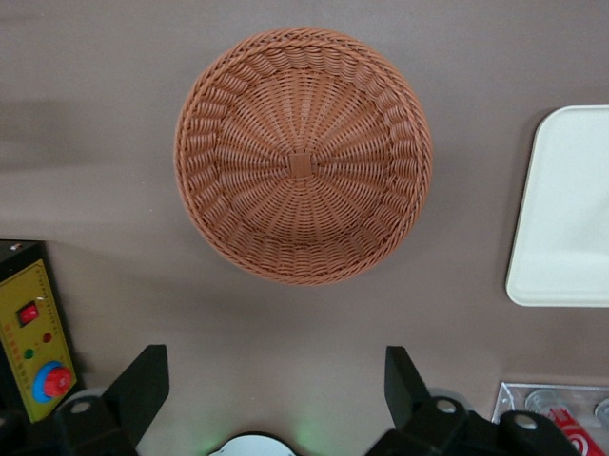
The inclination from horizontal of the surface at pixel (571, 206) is 0°.
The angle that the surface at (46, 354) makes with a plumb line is 0°.
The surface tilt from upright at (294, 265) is 32°.
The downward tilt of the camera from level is 68°.
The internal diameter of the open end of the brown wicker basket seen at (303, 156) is 0.27 metres.
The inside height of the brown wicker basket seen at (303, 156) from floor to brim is 0.05 metres.
